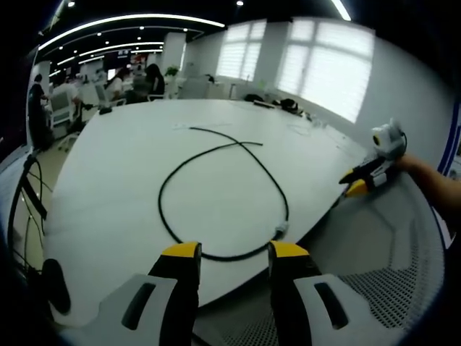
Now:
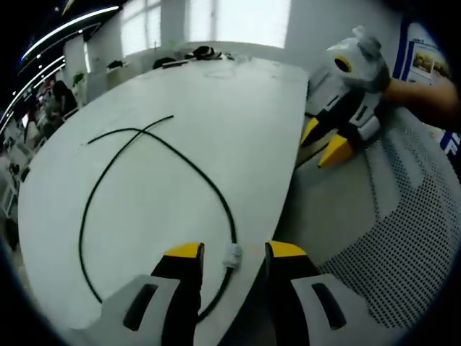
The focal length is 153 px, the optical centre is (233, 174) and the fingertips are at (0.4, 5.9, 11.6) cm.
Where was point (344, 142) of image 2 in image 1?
[363, 184]
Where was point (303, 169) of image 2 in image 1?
[337, 208]
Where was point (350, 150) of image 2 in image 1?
[366, 191]
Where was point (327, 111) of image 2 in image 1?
[360, 166]
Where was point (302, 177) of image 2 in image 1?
[334, 212]
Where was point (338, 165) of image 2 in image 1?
[359, 203]
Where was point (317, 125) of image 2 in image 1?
[351, 173]
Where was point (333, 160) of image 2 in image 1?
[355, 193]
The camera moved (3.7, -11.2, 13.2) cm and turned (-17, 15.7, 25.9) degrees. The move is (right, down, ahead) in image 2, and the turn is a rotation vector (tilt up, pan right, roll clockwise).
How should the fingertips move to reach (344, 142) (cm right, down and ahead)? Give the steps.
Same point in image 1: (363, 184)
Lens distortion: too large to triangulate
Depth ~ 14.2 cm
Right of the camera ~ 12.9 cm
Down from the camera ~ -3.7 cm
Offset = (right, down, depth) - fingertips = (12.9, -3.7, 14.2) - (0.4, 5.9, 11.6) = (12.5, -9.6, 2.6) cm
Would closing now pinch that exact spot? no
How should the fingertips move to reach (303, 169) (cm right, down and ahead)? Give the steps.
Same point in image 1: (337, 208)
Lens distortion: noticeable, but triangulation still works here
With the camera's turn undone = (337, 208) rotated by (17, -15.7, -25.9) degrees = (281, 127)
Shift in y = 127 - 169 = -42 px
Pixels from centre = 127 - 174 = -47 px
Depth = (focal length * move down - pixels from centre * move ahead) / shift = (153 * (-11.2) - (-47) * 13.2) / (-42) = (-1713.6 - (-620.4)) / (-42) = -1093.2 / (-42) = 26.0 cm
Right of the camera ~ 12.7 cm
Down from the camera ~ -0.9 cm
Offset = (right, down, depth) - fingertips = (12.7, -0.9, 26.0) - (0.4, 5.9, 11.6) = (12.3, -6.8, 14.4) cm
Would closing now pinch that exact spot? no
